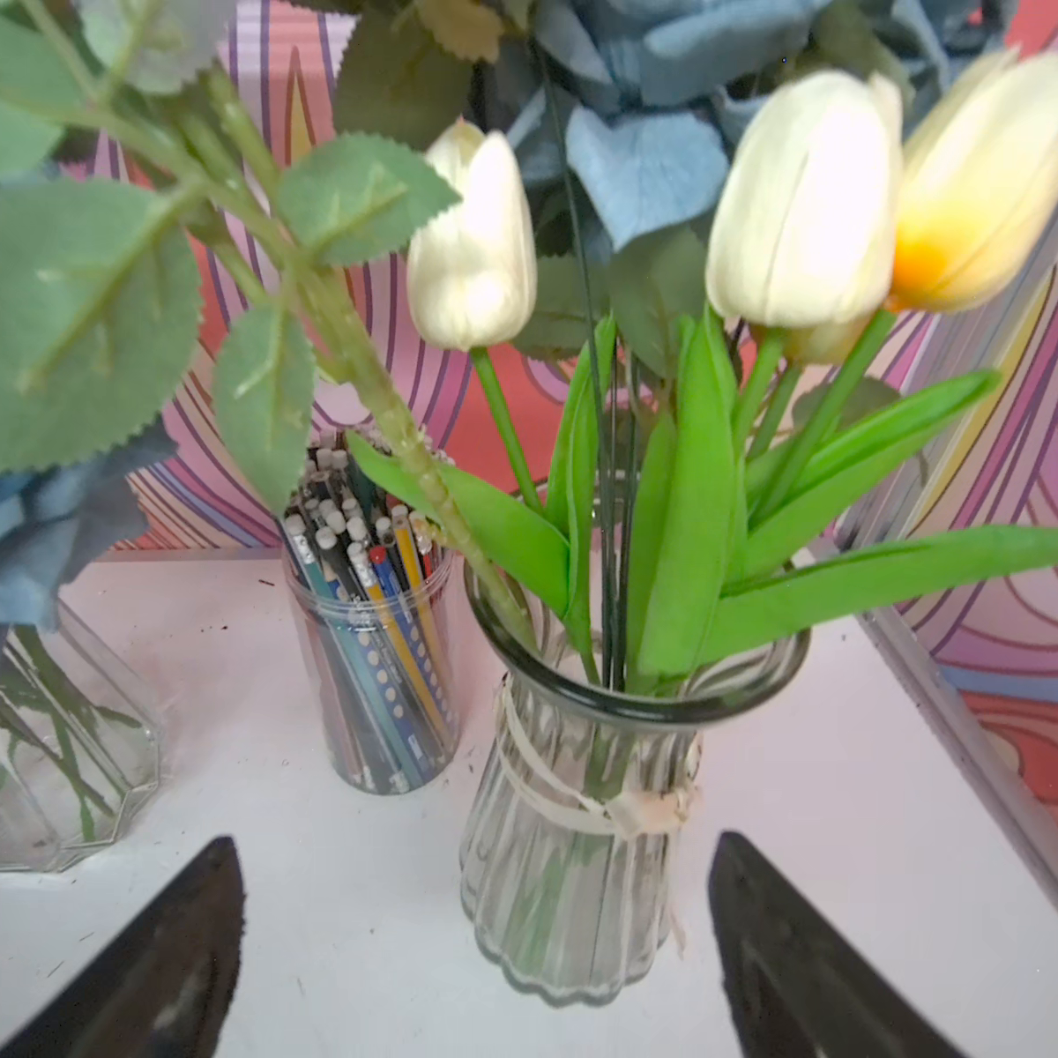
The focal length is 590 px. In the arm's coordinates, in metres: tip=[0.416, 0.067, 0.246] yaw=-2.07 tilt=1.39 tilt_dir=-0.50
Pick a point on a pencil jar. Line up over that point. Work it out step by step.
Pencil jar: pixel (368, 659)
Going straight down, the gripper lands: below the picture
Offset right in the picture ~ -0.054 m
Offset up in the picture ~ 0.148 m
Picture right, in the arm's axes = (cos(yaw), sin(yaw)) = (cos(-2.07), sin(-2.07)) = (-0.479, -0.878)
Picture up, in the arm's axes = (-sin(yaw), cos(yaw)) = (0.878, -0.479)
Move = offset right * picture right + offset up * picture up = -0.054 * (-0.479, -0.878) + 0.148 * (0.878, -0.479) = (0.156, -0.023) m
Target = tip + move = (0.416, 0.067) + (0.156, -0.023) = (0.572, 0.044) m
Distance to move = sqrt(0.156**2 + (-0.023)**2) = 0.158 m
Lined up before moving (within 0.02 m)? 0.158 >= 0.02, so no
